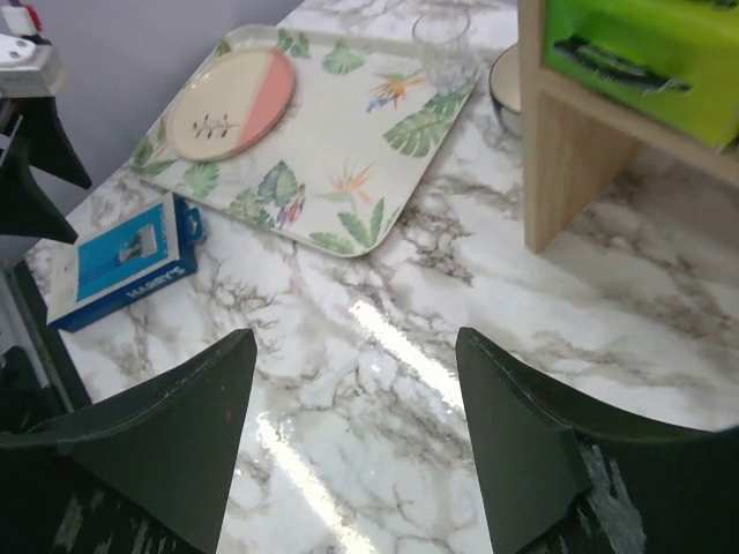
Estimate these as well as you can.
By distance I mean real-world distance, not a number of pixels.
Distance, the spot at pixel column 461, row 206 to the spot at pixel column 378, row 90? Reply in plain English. Straight-line distance, the spot at pixel column 461, row 206 to the spot at pixel column 378, row 90: 212 mm.
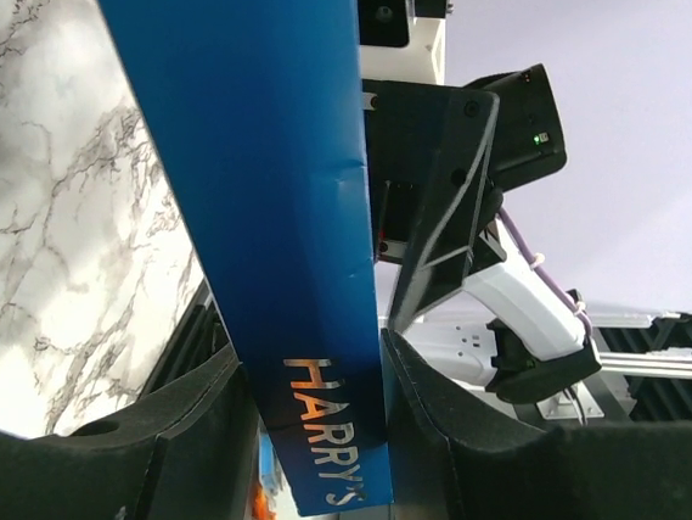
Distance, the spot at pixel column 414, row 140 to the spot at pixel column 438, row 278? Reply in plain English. Straight-line distance, the spot at pixel column 414, row 140 to the spot at pixel column 438, row 278: 72 mm.
